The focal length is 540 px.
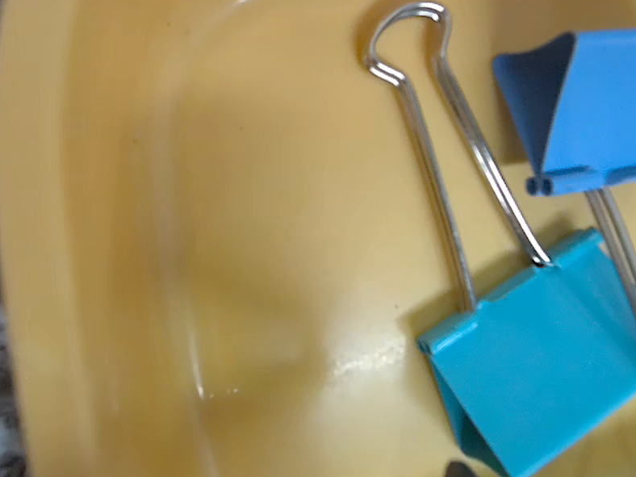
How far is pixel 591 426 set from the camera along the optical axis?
125 mm

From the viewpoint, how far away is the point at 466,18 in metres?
0.122

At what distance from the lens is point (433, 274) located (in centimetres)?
13.0

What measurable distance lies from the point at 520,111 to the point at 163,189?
8.0cm

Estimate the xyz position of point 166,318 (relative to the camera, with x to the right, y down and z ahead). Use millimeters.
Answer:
(-31, 15, 110)

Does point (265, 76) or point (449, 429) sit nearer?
point (265, 76)

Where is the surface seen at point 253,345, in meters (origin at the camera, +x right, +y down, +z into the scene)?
(-0.014, 0.021, 0.118)

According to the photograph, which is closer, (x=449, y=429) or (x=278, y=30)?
(x=278, y=30)

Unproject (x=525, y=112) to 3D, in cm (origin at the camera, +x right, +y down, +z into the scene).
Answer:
(4.6, -2.7, 12.2)

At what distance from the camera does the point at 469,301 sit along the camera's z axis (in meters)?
0.132

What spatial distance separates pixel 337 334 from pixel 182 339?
0.113ft

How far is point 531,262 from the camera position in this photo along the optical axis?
0.139m

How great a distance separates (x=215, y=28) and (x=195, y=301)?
0.052 m

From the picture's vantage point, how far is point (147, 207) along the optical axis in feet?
0.343

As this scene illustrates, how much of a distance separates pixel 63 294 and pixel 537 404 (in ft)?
0.360

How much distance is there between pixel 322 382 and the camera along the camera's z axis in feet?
0.410

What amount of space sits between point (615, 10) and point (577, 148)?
0.138ft

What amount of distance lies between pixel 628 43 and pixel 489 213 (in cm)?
4.4

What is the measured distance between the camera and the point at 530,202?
0.445ft

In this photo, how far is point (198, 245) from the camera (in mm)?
110

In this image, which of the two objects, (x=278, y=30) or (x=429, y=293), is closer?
(x=278, y=30)
